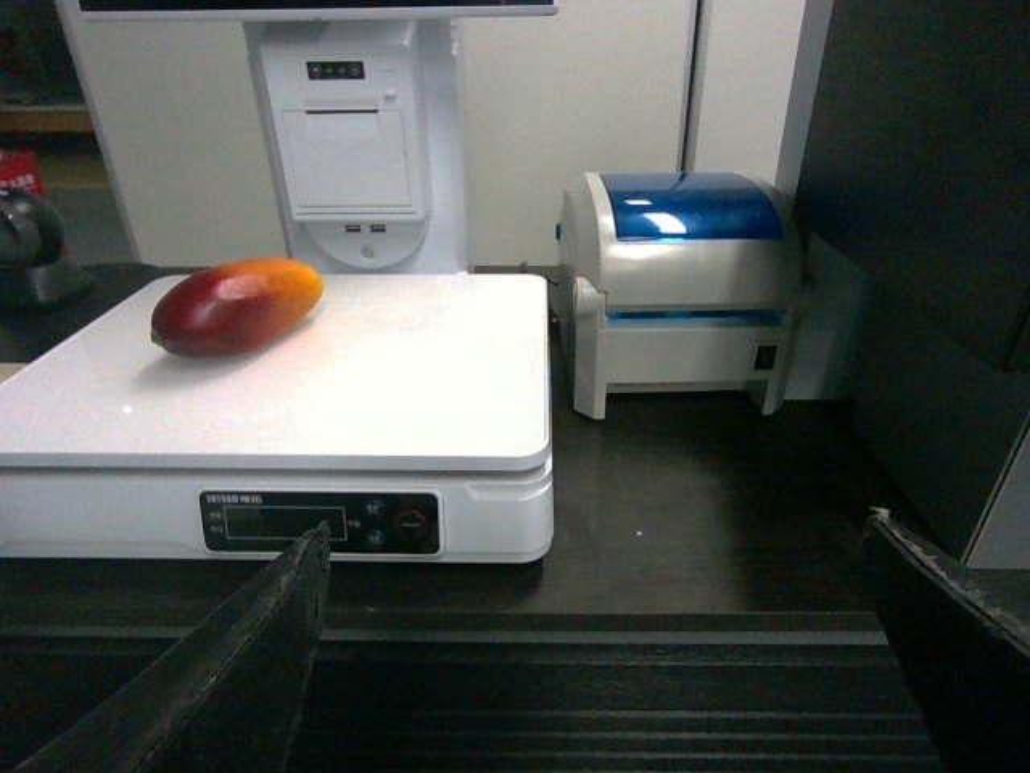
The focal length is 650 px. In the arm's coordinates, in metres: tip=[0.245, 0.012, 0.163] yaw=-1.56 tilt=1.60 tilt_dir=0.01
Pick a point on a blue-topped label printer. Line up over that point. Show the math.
Blue-topped label printer: pixel (684, 290)
Where the gripper would land: below the image
Gap right in the image ≈ 0.102 m
Gap up in the image ≈ 0.387 m
Image right, in the arm's axes = (cos(yaw), sin(yaw)) = (cos(-1.56), sin(-1.56)) = (0.011, -1.000)
Image up, in the arm's axes = (-sin(yaw), cos(yaw)) = (1.000, 0.011)
Move = gap right · image right + gap up · image up = 0.102 · (0.011, -1.000) + 0.387 · (1.000, 0.011) = (0.388, -0.098) m
Target = tip + move = (0.245, 0.012) + (0.388, -0.098) = (0.633, -0.086) m
Length of the move = √(0.388² + (-0.098)²) = 0.400 m
Lined up before moving (within 0.02 m)? 0.400 ≥ 0.02, so no
